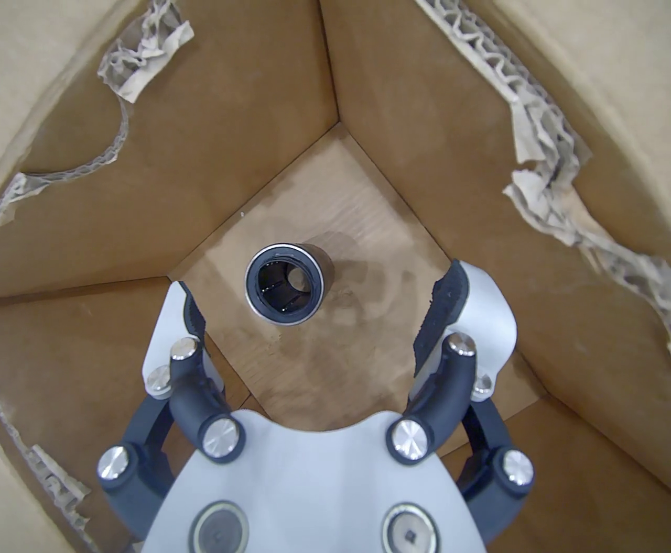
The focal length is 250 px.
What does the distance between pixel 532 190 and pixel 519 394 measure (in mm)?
208

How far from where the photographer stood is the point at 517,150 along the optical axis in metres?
0.064

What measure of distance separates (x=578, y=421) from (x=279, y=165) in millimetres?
293

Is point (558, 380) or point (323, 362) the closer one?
point (558, 380)

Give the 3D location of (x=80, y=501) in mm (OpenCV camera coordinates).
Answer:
(-112, 107, 96)

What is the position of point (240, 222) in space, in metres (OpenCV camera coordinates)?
(-0.079, -0.039, 0.224)

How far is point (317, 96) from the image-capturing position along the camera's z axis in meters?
0.160

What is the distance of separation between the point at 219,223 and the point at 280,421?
191 millimetres

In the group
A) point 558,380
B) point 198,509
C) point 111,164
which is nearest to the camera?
point 198,509

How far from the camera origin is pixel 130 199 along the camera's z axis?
12.9 centimetres

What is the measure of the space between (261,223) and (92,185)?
0.124 m

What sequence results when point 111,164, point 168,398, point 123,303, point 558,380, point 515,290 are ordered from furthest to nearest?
point 123,303 > point 558,380 > point 515,290 > point 111,164 > point 168,398

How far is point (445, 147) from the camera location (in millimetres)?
99

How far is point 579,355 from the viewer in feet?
0.358

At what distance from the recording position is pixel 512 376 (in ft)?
0.642

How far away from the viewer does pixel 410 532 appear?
4.3 cm

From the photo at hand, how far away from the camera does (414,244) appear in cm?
20.4

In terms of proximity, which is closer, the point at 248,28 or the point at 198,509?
the point at 198,509

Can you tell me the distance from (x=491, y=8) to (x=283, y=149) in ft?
0.515

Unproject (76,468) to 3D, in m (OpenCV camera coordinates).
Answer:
(-0.118, 0.096, 0.103)

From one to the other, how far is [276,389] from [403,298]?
0.143 metres

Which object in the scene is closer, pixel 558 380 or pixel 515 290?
pixel 515 290

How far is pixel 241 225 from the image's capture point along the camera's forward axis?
0.225 m
